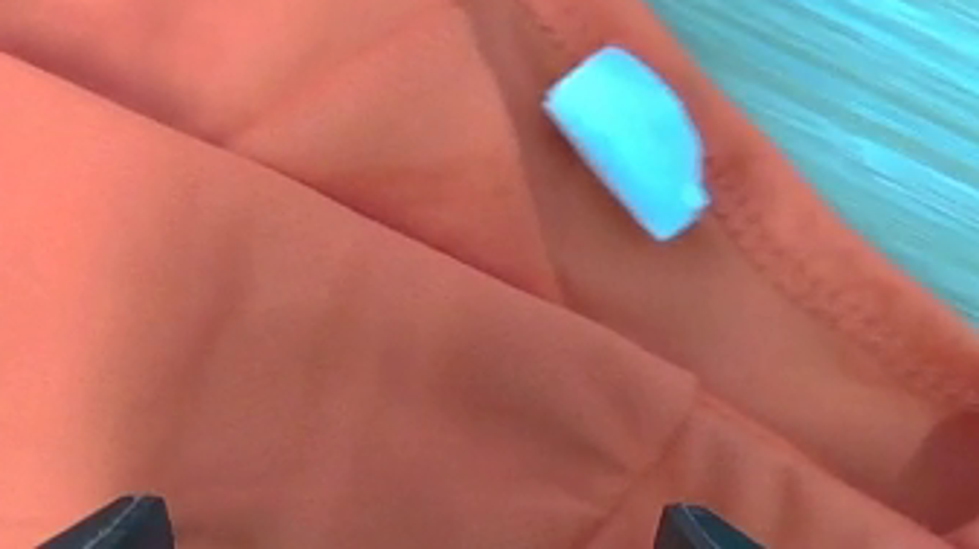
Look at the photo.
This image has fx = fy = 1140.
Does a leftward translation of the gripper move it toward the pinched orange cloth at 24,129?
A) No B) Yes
B)
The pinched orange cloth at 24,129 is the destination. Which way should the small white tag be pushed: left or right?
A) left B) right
A)
